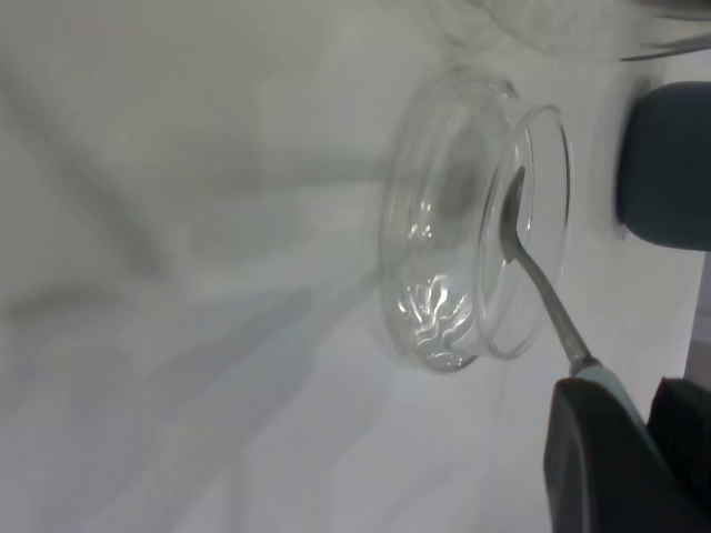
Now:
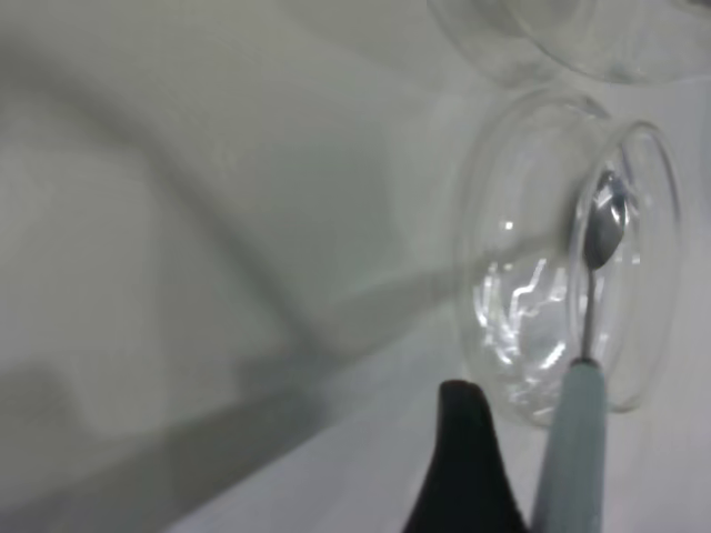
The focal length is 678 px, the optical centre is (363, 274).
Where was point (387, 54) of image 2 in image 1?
out of view
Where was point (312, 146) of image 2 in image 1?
[284, 41]
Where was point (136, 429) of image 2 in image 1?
[99, 257]
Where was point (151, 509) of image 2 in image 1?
[101, 338]
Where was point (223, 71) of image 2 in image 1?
out of view
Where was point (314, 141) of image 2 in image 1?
[287, 38]
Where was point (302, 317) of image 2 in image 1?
[254, 199]
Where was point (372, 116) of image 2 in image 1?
[337, 32]
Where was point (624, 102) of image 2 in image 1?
[532, 94]
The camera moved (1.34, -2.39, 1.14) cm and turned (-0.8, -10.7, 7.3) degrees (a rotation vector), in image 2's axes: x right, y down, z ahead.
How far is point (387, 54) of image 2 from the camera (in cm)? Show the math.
In image 1: out of view, so can't triangulate
Estimated depth ≈ 13.8 cm
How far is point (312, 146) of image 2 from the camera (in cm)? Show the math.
In image 1: (284, 41)
Lens distortion: small
Without the rotation = (284, 41) rotated by (0.8, 10.7, -7.3) degrees = (381, 36)
Parallax in y = 36 - 146 = -110 px
Pixels from centre = 36 - 274 = -238 px
Depth = (focal length · move down - pixels from centre · move ahead) / parallax = (678 · (-2.39) - (-238) · 1.14) / (-110) = (-1620.42 - (-271.32)) / (-110) = -1349.1 / (-110) = 12.3 cm
